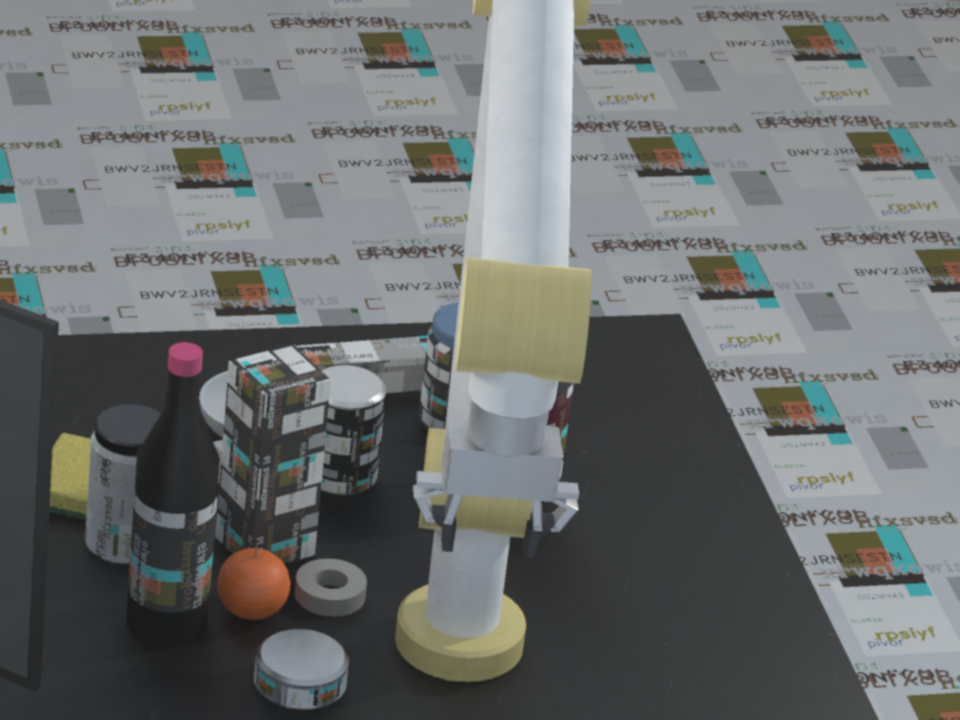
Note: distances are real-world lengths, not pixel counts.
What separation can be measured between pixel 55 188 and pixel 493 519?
2248 mm

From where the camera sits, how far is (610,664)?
148.50 inches

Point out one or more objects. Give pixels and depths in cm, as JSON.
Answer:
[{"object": "bottle", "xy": [174, 514], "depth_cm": 364.7}, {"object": "box", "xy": [273, 454], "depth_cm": 377.4}]

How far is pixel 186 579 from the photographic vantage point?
12.104ft

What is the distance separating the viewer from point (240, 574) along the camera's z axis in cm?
374.1

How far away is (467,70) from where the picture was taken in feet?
20.320

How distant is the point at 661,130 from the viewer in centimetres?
609.3

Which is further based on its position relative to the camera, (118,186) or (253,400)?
(118,186)

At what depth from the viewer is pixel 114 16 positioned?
20.434 feet

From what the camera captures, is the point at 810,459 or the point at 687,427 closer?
the point at 687,427

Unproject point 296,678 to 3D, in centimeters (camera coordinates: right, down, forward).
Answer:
(-16.7, 28.9, 364.7)

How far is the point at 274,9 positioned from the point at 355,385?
2445 millimetres

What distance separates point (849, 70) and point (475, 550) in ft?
9.131

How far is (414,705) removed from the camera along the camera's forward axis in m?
3.688

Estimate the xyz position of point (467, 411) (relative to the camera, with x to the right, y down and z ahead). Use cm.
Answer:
(-1.1, 4.6, 361.8)

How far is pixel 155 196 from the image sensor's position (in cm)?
577.6

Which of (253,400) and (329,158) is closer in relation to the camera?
(253,400)

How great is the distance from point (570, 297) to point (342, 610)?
0.724 metres
